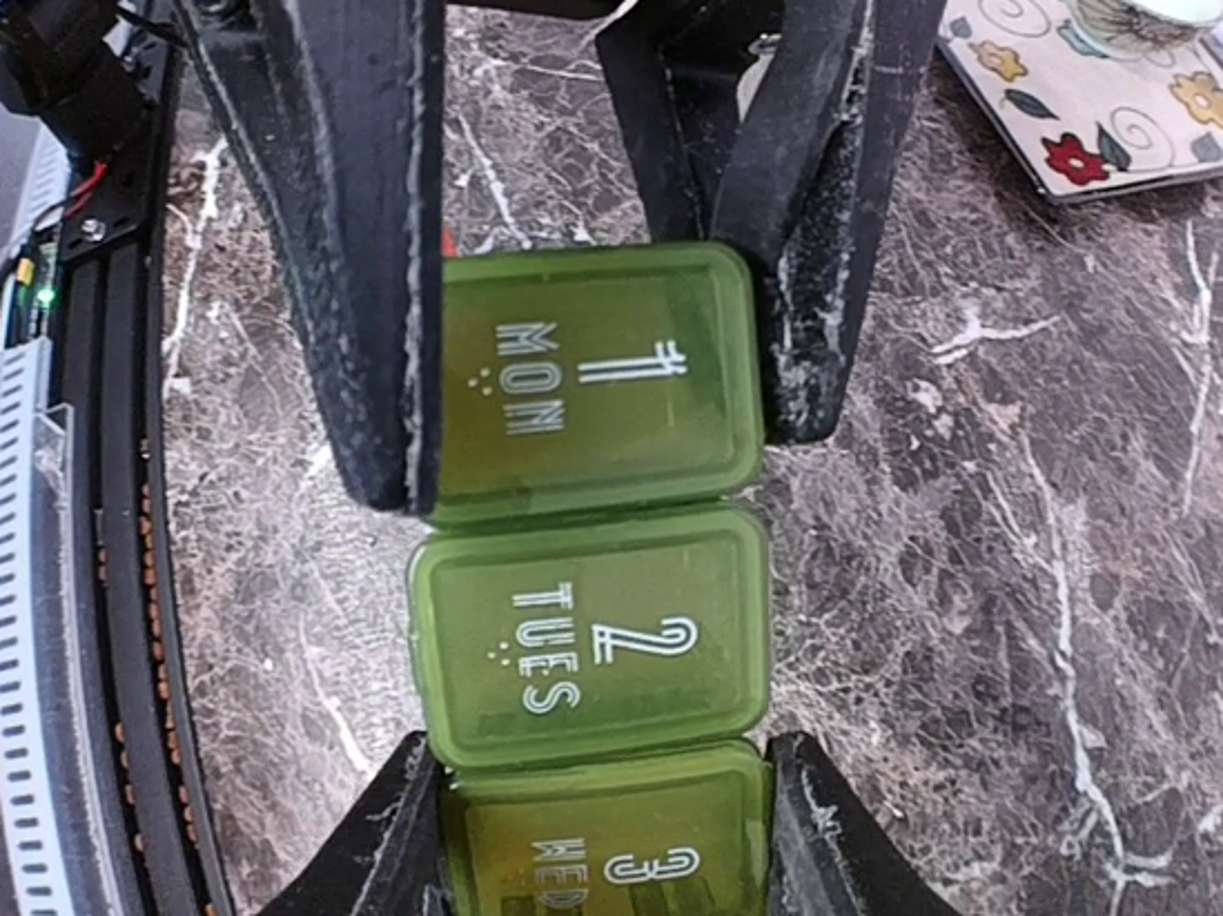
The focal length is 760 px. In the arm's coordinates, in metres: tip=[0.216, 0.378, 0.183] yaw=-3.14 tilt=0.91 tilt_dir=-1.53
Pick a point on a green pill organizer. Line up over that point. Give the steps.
Green pill organizer: at (662, 832)
Spot straight below the gripper: (607, 770)
Gap right in the image ≈ 0.007 m
Gap up in the image ≈ -0.007 m
Image right, in the arm's axes = (cos(yaw), sin(yaw)) = (cos(-3.14), sin(-3.14)) = (-1.000, -0.002)
Image up, in the arm's axes = (-sin(yaw), cos(yaw)) = (0.002, -1.000)
Move = gap right · image right + gap up · image up = 0.007 · (-1.000, -0.002) + (-0.007) · (0.002, -1.000) = (-0.007, 0.007) m
Goal = tip + move = (0.216, 0.378) + (-0.007, 0.007) = (0.209, 0.385) m
Distance to move = √((-0.007)² + 0.007²) = 0.010 m
Lined up before moving (within 0.02 m)? 0.010 < 0.02, so yes
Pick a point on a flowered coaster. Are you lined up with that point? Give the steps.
Flowered coaster: at (1099, 125)
Spot straight below the gripper: (607, 770)
Gap right in the image ≈ 0.260 m
Gap up in the image ≈ 0.283 m
Image right, in the arm's axes = (cos(yaw), sin(yaw)) = (cos(-3.14), sin(-3.14)) = (-1.000, -0.002)
Image up, in the arm's axes = (-sin(yaw), cos(yaw)) = (0.002, -1.000)
Move = gap right · image right + gap up · image up = 0.260 · (-1.000, -0.002) + 0.283 · (0.002, -1.000) = (-0.259, -0.284) m
Goal = tip + move = (0.216, 0.378) + (-0.259, -0.284) = (-0.043, 0.094) m
Distance to move = √((-0.259)² + (-0.284)²) = 0.384 m
Lined up (within 0.02 m)? 0.384 ≥ 0.02, so no
